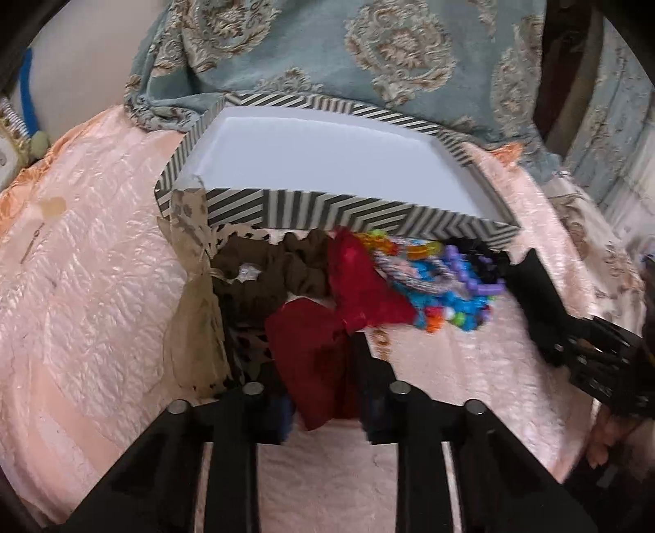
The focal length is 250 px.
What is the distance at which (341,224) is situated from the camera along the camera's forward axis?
0.590 ft

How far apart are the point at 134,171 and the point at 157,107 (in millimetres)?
190

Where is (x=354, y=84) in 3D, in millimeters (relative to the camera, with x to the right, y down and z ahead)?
(44, -307, 321)

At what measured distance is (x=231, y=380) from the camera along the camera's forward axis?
0.088m

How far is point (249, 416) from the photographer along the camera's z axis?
2.64 inches

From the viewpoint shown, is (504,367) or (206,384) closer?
(206,384)

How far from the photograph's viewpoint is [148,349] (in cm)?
10.8

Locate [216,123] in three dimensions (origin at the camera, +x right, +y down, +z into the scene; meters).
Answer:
(-0.135, -0.183, 0.243)

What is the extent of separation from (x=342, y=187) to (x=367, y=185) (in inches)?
1.13

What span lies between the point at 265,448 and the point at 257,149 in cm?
26.3

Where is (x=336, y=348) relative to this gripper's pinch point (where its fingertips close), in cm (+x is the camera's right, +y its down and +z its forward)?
(0.4, -0.3, -2.3)

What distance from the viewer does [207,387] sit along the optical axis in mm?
85

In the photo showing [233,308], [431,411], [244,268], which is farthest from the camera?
[244,268]

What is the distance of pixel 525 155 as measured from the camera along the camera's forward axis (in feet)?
1.416

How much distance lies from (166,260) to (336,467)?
6.20 inches

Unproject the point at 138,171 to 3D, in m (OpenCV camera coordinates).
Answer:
(-0.186, -0.102, 0.181)

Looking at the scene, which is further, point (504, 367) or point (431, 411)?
point (504, 367)

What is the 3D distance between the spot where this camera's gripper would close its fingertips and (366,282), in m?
0.038

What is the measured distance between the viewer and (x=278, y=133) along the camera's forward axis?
0.879ft

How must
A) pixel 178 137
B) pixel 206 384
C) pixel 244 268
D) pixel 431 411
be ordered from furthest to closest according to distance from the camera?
1. pixel 178 137
2. pixel 244 268
3. pixel 206 384
4. pixel 431 411

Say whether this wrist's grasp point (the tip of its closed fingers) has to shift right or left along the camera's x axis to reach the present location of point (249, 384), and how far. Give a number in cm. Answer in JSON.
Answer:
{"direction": "left", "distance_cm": 2.7}

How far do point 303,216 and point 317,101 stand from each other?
22.8 centimetres

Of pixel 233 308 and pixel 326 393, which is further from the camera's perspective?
pixel 233 308

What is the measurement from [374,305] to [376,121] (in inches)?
12.04

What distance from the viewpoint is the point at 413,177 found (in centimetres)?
26.8

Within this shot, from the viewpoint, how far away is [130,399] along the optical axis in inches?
3.48

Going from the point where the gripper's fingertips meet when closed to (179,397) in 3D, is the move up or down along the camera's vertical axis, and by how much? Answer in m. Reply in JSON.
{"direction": "down", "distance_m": 0.026}
